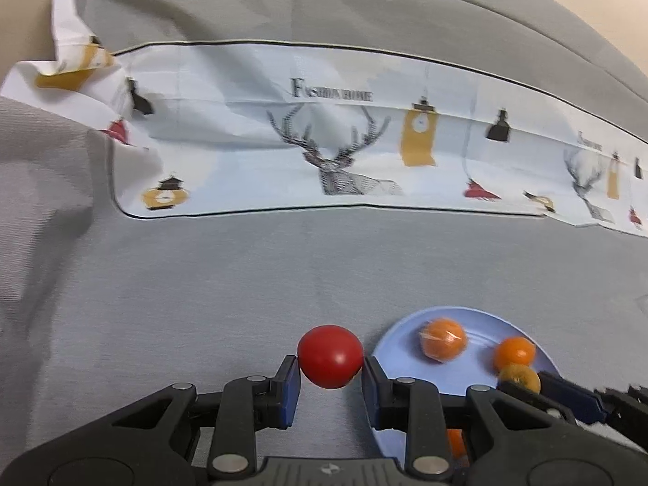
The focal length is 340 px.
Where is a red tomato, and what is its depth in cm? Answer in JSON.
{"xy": [329, 356], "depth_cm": 14.1}
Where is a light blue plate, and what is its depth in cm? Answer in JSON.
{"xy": [390, 347], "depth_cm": 27.4}
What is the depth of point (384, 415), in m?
0.100
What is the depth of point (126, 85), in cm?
31.6
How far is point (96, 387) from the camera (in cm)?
20.5
